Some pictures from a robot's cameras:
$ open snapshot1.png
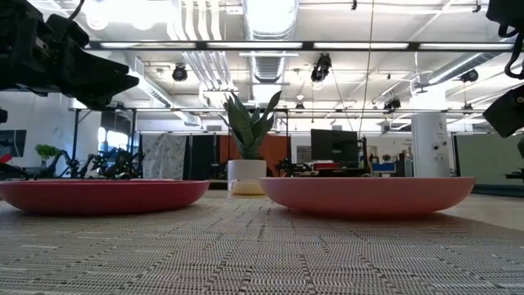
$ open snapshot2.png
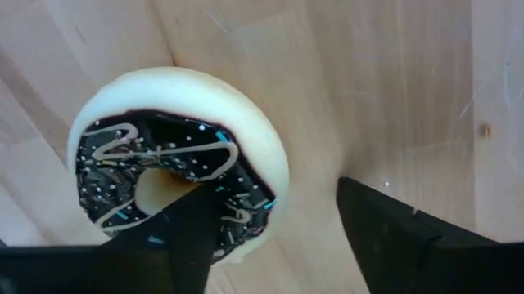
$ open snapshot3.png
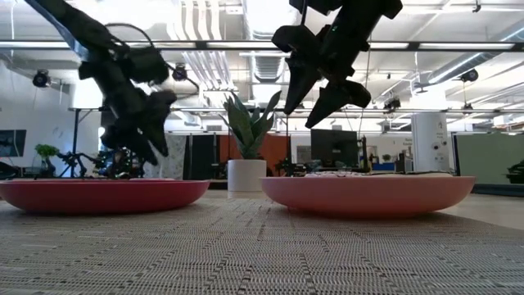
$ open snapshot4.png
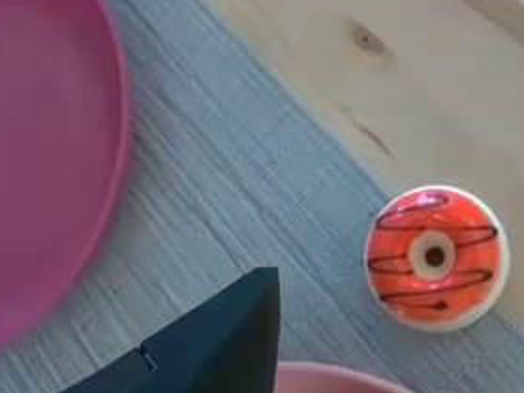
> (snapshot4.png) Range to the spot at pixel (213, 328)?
8.1 centimeters
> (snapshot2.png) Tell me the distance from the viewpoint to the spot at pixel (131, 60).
9.6 centimeters
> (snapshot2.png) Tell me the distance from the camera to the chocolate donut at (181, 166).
8.5 centimeters
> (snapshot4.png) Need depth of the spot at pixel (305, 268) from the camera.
24.3 centimeters
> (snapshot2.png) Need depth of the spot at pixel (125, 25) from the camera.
8.8 centimeters
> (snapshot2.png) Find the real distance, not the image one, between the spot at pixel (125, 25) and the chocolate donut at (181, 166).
5.1 centimeters
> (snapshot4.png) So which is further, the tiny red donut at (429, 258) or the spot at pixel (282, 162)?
the spot at pixel (282, 162)
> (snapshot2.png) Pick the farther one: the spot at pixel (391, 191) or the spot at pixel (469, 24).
the spot at pixel (391, 191)
